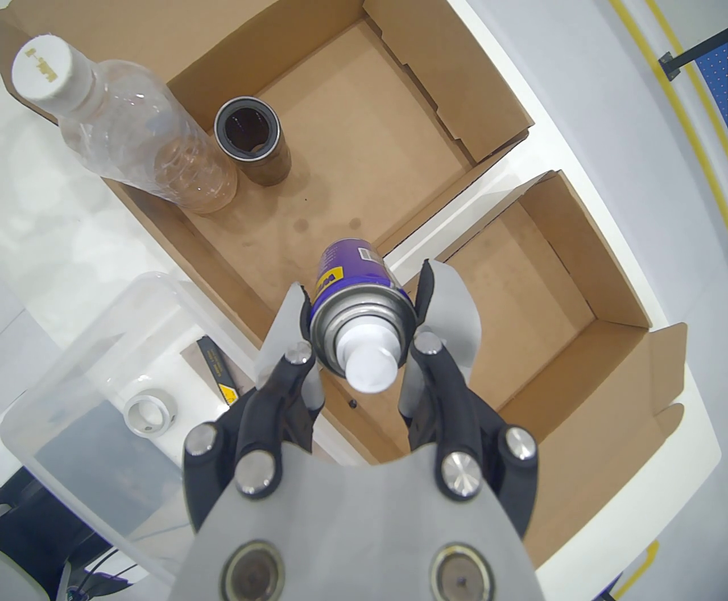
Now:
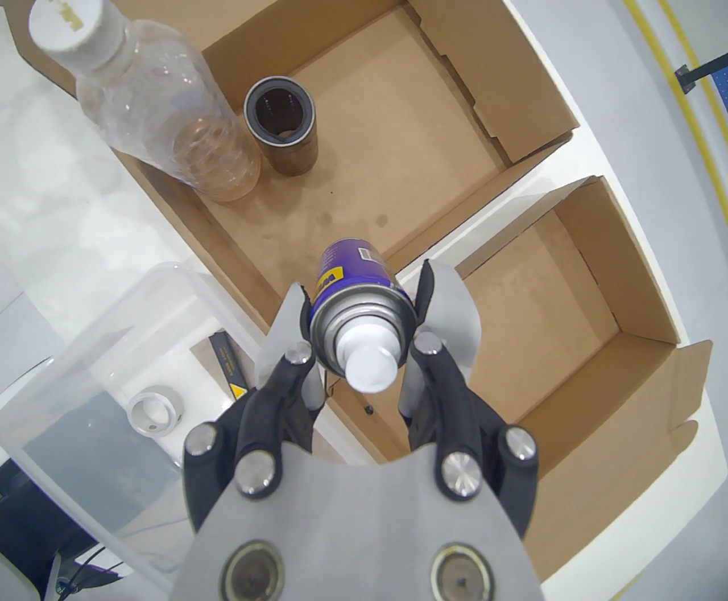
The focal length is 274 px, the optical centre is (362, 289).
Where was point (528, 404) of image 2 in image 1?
[508, 392]
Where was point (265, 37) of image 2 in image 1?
[233, 60]
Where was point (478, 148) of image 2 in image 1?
[444, 150]
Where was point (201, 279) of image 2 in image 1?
[182, 287]
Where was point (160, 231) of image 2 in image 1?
[147, 244]
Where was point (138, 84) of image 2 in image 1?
[111, 118]
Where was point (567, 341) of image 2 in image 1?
[543, 329]
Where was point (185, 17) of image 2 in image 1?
[158, 46]
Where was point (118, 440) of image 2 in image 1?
[116, 441]
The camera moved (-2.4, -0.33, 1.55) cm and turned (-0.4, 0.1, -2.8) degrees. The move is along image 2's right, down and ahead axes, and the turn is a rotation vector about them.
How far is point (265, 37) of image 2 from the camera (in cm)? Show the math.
Same point in image 1: (233, 60)
Lens distortion: too large to triangulate
Depth by eye ≈ 20.7 cm
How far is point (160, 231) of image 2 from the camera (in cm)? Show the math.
Same point in image 1: (147, 244)
Lens distortion: too large to triangulate
Depth by eye ≈ 25.3 cm
